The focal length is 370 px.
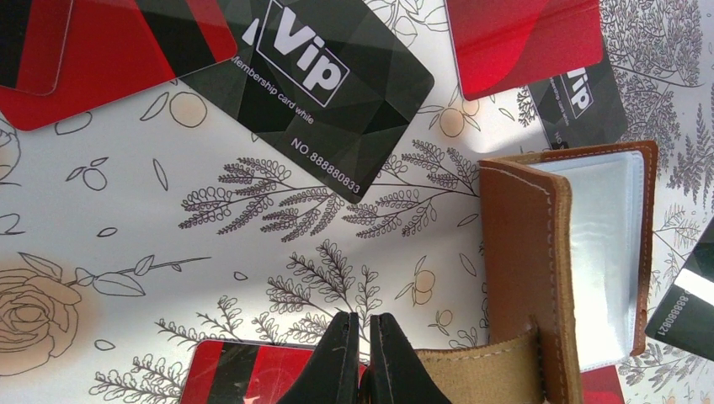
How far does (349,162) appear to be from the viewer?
4.67 inches

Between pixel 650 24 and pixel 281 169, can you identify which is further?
pixel 650 24

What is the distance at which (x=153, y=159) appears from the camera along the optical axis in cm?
9.4

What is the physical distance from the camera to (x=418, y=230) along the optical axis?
0.441ft

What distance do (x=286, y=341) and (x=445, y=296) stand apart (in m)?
0.064

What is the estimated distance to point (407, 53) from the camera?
0.123 metres

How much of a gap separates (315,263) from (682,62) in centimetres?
23.1

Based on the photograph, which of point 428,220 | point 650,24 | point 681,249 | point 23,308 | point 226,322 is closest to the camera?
point 23,308

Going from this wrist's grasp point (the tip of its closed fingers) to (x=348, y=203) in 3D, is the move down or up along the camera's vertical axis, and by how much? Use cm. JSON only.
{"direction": "up", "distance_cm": 3.4}

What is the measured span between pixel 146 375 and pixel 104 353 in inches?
0.49

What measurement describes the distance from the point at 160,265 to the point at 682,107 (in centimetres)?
27.1

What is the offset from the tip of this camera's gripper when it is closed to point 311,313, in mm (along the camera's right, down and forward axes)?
(-17, 3, 25)

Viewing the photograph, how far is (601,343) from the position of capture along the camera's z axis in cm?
15.5

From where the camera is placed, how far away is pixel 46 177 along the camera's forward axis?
0.085m

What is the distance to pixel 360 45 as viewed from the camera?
11.5 centimetres

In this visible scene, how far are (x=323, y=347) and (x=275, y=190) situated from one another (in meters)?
0.052

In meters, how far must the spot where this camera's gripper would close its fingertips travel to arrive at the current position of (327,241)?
0.034

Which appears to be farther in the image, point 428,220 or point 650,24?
point 650,24

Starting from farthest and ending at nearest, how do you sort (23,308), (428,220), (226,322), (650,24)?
(650,24) → (428,220) → (226,322) → (23,308)

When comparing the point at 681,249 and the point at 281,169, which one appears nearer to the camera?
the point at 281,169

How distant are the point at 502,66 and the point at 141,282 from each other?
0.143 meters

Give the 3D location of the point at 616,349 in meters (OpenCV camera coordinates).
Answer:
(0.112, 0.065, 0.156)

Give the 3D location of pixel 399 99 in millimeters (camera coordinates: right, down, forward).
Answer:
(14, -34, 124)

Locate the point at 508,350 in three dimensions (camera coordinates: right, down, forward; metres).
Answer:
(0.044, 0.044, 0.105)

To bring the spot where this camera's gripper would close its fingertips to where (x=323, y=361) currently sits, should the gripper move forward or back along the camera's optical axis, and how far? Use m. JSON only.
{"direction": "back", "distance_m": 0.028}

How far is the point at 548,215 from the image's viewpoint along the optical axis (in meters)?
0.102

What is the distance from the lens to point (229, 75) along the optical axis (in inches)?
3.91
